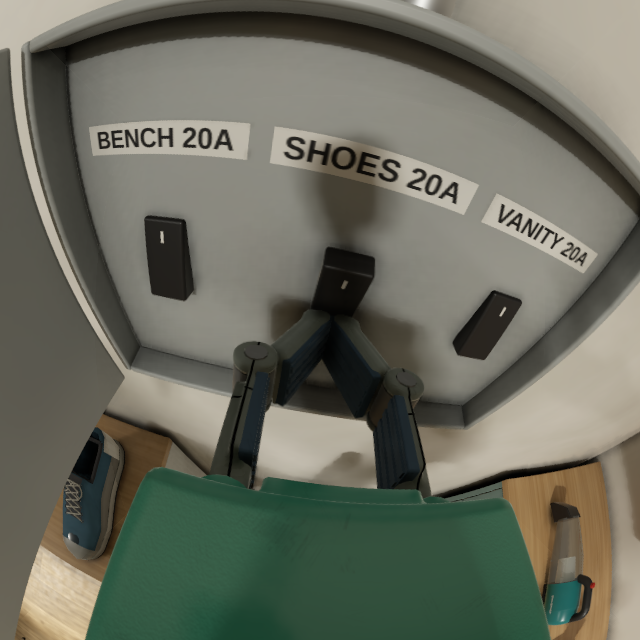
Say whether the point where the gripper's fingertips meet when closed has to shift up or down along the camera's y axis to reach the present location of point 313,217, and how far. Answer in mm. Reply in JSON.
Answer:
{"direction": "up", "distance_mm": 48}

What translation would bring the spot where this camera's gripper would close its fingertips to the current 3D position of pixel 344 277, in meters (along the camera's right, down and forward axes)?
(0.006, -0.026, -0.021)

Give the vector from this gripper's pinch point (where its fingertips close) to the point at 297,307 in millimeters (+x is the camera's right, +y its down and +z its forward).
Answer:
(-14, -17, 9)

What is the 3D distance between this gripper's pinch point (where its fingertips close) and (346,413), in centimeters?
7.5

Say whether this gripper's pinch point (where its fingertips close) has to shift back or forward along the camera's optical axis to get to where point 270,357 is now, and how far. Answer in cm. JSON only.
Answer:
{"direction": "back", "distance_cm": 3.6}

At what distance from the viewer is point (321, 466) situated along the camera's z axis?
0.554 meters

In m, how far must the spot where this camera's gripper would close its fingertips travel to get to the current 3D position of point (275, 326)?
0.034

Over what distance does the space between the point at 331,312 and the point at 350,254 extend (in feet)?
0.104

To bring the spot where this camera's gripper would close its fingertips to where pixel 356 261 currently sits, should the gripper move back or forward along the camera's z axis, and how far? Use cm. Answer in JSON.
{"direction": "back", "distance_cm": 2.1}

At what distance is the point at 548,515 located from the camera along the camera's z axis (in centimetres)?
49.3

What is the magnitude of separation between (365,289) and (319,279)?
1.8cm

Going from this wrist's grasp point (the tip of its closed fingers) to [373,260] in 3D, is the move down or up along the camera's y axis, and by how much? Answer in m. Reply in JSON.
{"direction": "up", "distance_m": 0.033}

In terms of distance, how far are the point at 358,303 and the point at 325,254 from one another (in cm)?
2.7

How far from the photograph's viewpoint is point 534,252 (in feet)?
0.313

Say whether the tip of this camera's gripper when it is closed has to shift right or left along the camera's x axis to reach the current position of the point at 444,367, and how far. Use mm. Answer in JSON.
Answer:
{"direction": "right", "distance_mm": 73}

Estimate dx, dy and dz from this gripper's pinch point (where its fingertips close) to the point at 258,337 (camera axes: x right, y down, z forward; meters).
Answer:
(-0.037, -0.001, 0.030)

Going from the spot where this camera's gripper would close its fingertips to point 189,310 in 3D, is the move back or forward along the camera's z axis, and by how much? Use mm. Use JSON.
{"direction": "forward", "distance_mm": 18}

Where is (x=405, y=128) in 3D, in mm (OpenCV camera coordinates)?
(26, -58, 71)

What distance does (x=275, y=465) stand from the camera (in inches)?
23.46

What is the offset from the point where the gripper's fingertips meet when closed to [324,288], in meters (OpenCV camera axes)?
(-0.001, -0.023, -0.013)
